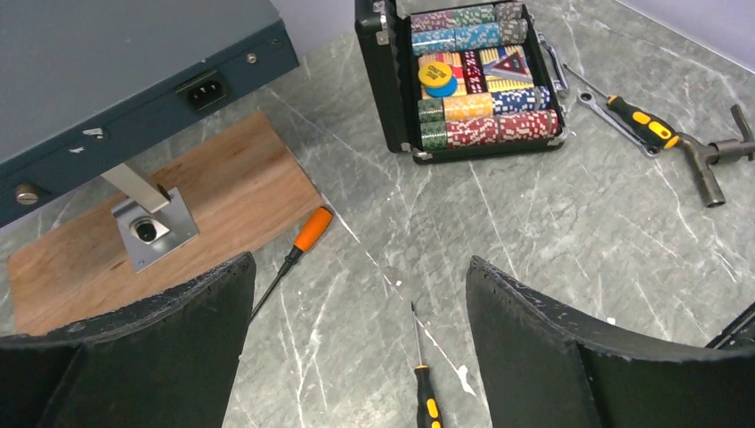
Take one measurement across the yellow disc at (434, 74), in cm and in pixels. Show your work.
Real size ≈ 4.9 cm
Edge pixels: (418, 74), (451, 74)
Size in the image = 451 − 418 = 33 px
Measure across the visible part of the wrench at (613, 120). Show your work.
Real size ≈ 13.7 cm
Edge pixels: (580, 93), (657, 156)
Size in the image = √((657 − 580)² + (156 − 93)²) = 99 px
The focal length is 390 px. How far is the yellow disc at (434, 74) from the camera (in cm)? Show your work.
Depth = focal length × real size / size in the image = 390 × 4.9 / 33 = 57.9 cm
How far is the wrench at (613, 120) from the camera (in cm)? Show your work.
Depth = focal length × real size / size in the image = 390 × 13.7 / 99 = 54.0 cm
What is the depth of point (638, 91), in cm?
56.2
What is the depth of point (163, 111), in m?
0.26
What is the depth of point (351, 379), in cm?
44.0
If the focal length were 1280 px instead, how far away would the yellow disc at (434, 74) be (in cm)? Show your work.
Depth = focal length × real size / size in the image = 1280 × 4.9 / 33 = 190.1 cm
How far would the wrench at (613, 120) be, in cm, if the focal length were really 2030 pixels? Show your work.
Depth = focal length × real size / size in the image = 2030 × 13.7 / 99 = 280.9 cm
